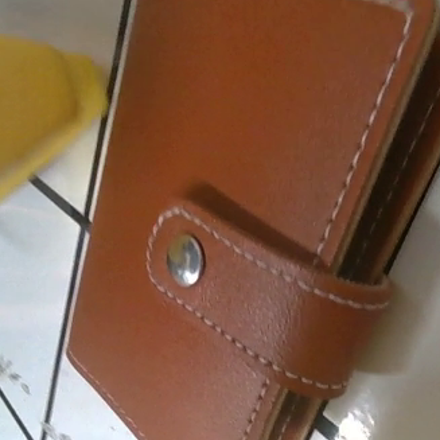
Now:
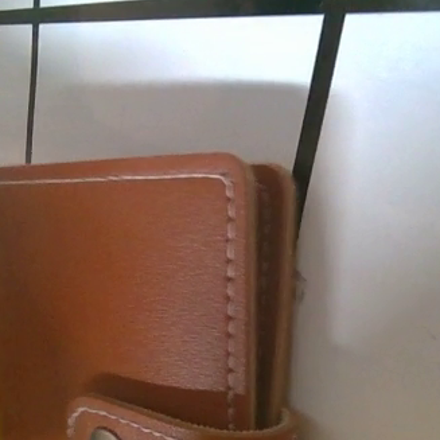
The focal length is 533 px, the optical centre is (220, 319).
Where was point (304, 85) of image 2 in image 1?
out of view
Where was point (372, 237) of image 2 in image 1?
out of view
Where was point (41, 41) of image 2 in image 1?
out of view
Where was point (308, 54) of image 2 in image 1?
out of view
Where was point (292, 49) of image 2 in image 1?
out of view
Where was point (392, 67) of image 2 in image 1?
out of view
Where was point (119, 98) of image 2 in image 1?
out of view
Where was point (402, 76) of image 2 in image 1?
out of view
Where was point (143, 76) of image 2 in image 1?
out of view
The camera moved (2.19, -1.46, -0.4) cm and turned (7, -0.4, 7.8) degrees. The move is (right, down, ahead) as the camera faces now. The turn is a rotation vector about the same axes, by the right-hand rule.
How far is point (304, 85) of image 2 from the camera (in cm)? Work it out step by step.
In image 1: out of view, so can't triangulate
Depth ≈ 8.5 cm
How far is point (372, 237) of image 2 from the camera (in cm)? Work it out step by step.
In image 1: out of view, so can't triangulate
Depth ≈ 8.0 cm
